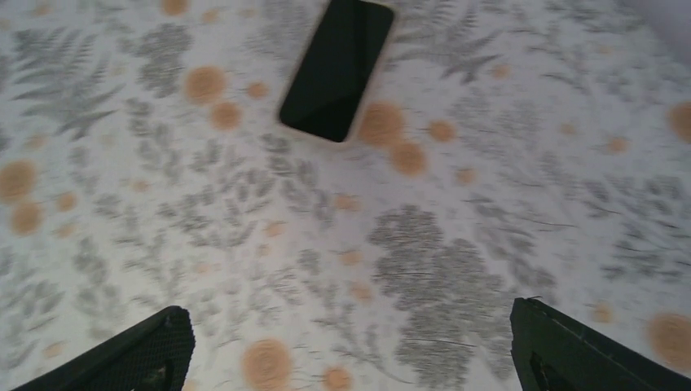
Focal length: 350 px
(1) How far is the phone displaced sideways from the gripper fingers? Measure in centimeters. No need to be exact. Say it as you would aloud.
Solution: three centimetres left
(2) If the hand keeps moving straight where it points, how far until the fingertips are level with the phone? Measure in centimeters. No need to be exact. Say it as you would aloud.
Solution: twenty-five centimetres
